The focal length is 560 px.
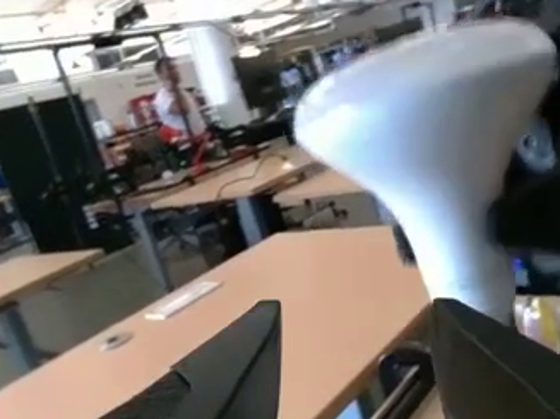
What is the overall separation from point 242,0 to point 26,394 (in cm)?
500.2

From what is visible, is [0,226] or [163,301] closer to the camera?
[163,301]

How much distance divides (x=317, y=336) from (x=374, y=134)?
0.771 metres

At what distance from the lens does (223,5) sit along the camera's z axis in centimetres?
547.3

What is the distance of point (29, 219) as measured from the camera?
3.779 metres

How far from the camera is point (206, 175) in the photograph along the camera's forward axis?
3.390 m

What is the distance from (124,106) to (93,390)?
4.636m

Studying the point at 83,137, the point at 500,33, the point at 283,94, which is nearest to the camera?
the point at 500,33

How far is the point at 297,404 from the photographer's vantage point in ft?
2.423

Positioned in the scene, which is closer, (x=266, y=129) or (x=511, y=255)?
(x=511, y=255)

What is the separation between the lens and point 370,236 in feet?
4.488

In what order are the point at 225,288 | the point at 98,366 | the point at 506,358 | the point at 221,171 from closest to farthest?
the point at 506,358 < the point at 98,366 < the point at 225,288 < the point at 221,171

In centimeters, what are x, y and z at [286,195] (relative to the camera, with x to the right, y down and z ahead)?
(3.4, -5.9, 245.6)

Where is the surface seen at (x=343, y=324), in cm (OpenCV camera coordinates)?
(10.9, 19.5, 93.4)

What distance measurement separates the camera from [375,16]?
5.374 metres

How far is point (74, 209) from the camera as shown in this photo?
386.4 cm

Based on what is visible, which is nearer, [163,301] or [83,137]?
[163,301]

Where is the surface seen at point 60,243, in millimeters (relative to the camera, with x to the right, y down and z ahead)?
(-1478, 235, 3838)

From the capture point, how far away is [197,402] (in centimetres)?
6.4

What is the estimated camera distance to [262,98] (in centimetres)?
483.7

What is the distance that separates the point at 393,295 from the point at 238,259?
2.106ft

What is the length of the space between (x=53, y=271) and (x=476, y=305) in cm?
224.2

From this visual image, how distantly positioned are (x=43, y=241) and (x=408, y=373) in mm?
3581
